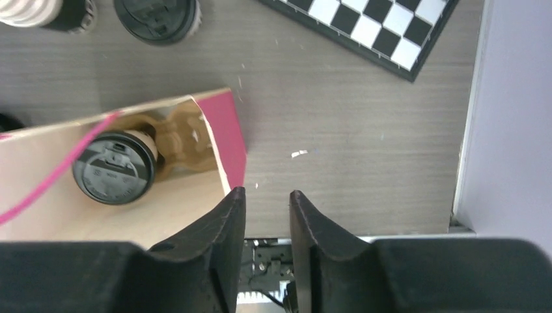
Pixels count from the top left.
closest to claw, the cardboard carrier or the chessboard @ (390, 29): cardboard carrier
